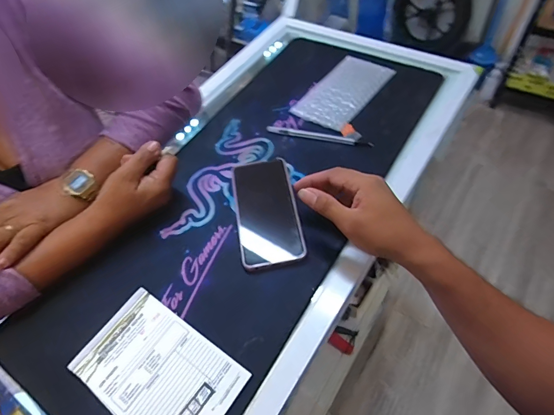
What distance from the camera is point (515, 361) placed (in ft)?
1.146

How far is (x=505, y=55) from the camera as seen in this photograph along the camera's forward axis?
1689 millimetres

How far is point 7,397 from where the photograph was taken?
37.9 cm

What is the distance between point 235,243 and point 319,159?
195 mm

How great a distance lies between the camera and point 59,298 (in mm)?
441

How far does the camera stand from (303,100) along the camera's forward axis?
58.7 centimetres

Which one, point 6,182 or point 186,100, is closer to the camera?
point 6,182

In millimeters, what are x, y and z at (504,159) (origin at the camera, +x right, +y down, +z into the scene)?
(1047, -219, 1682)

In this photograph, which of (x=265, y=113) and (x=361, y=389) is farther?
(x=361, y=389)

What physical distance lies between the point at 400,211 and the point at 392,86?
11.73 inches

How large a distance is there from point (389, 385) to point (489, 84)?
4.698 feet

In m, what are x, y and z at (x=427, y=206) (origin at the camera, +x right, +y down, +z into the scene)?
(0.663, -0.003, 1.608)

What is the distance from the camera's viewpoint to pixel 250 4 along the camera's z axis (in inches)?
60.30

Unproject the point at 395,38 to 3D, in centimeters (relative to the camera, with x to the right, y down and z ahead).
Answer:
(64.0, -91.2, 196.8)

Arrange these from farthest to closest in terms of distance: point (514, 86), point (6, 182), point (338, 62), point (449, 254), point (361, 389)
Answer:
point (514, 86), point (361, 389), point (338, 62), point (6, 182), point (449, 254)

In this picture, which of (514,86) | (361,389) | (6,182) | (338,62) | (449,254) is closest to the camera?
(449,254)

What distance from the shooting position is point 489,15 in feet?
5.938

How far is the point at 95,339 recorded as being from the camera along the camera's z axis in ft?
1.320

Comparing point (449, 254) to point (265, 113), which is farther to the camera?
point (265, 113)

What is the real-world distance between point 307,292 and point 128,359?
0.205 metres

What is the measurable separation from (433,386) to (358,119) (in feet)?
3.561

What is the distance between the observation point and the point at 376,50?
2.013 feet

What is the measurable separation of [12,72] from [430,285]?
21.44 inches
